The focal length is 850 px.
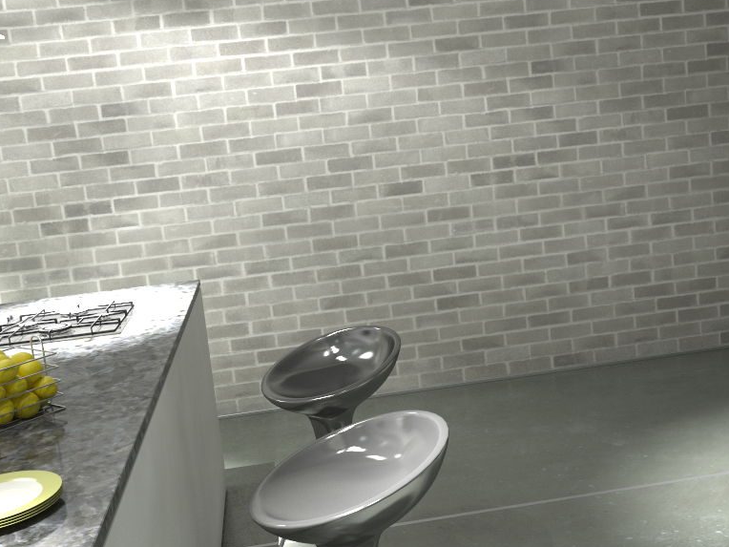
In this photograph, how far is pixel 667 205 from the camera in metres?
5.08

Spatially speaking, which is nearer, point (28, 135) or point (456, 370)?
point (28, 135)

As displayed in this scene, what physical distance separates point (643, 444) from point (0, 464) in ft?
9.96

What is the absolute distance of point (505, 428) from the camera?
170 inches

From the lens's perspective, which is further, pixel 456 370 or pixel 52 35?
pixel 456 370

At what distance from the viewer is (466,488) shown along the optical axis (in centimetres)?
368

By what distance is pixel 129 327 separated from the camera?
291 centimetres

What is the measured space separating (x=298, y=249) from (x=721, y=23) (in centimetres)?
282

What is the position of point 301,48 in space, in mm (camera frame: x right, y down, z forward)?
(-353, -1253, 4666)

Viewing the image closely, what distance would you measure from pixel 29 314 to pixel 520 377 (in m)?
2.97

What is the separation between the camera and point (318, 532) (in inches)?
64.2

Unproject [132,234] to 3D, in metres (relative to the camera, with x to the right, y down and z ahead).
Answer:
(-1.30, -0.22, 4.71)

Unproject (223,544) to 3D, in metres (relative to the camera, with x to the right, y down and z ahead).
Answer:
(-0.56, 1.08, 3.40)

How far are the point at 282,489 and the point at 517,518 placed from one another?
1.75 meters

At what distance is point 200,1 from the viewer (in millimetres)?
4558

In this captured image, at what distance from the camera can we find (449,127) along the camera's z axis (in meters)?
4.84

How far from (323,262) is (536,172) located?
4.43 ft

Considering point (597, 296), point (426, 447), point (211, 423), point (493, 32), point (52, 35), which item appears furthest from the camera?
point (597, 296)

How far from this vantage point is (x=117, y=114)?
4.60 m

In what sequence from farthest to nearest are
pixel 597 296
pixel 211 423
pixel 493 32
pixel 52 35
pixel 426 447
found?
pixel 597 296 → pixel 493 32 → pixel 52 35 → pixel 211 423 → pixel 426 447

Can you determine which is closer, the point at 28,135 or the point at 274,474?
the point at 274,474

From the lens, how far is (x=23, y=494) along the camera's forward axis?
1503 mm

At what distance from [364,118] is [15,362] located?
3.12 m
